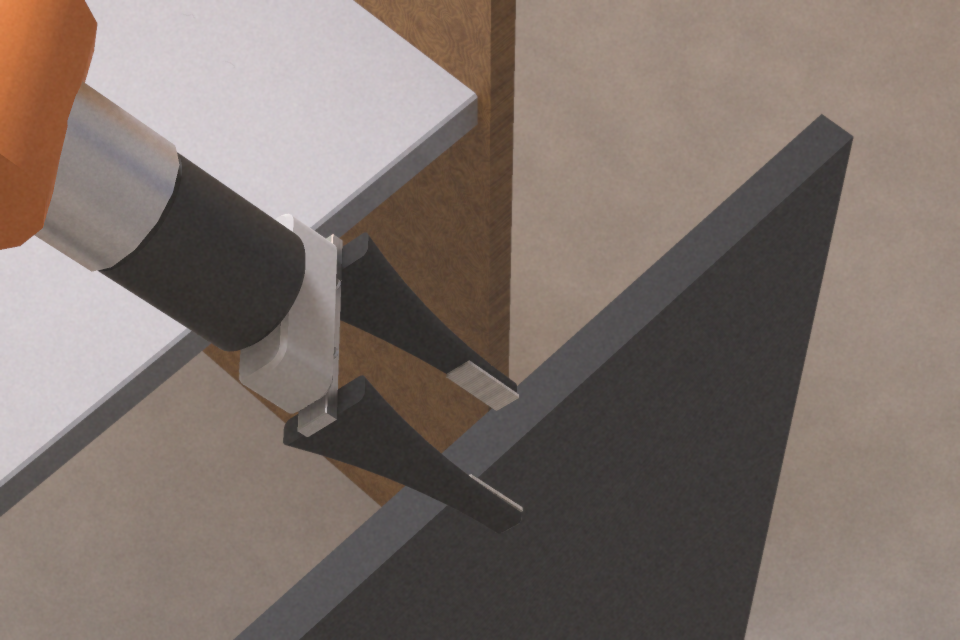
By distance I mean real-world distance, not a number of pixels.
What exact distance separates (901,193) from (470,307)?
2.221 ft

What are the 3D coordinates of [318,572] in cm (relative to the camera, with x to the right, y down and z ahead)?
(-6.9, 10.8, 101.6)

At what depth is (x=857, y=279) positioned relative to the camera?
204.9 cm

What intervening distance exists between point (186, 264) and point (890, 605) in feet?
3.815

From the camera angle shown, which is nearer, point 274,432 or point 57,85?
point 57,85

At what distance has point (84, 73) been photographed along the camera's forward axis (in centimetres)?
80.9

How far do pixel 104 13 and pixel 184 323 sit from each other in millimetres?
575

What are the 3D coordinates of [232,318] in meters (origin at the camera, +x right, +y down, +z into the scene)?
(-0.088, -0.001, 0.846)

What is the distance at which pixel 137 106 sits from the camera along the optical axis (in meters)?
1.349

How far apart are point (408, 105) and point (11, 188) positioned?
596mm

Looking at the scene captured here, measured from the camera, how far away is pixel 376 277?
91.2 cm

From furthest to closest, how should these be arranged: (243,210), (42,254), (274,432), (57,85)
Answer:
(274,432) > (42,254) > (243,210) > (57,85)

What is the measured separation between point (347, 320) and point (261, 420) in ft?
3.456

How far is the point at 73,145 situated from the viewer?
79.2 centimetres

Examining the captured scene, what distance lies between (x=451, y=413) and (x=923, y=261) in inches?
22.12

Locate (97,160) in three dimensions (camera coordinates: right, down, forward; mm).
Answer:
(-129, -54, 798)

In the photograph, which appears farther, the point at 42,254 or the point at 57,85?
the point at 42,254

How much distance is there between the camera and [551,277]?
6.727 feet

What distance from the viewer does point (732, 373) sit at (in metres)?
1.229

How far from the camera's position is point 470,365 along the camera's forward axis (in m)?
0.949

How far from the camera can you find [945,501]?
6.334 feet

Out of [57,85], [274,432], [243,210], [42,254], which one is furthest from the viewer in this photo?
[274,432]

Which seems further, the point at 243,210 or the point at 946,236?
the point at 946,236
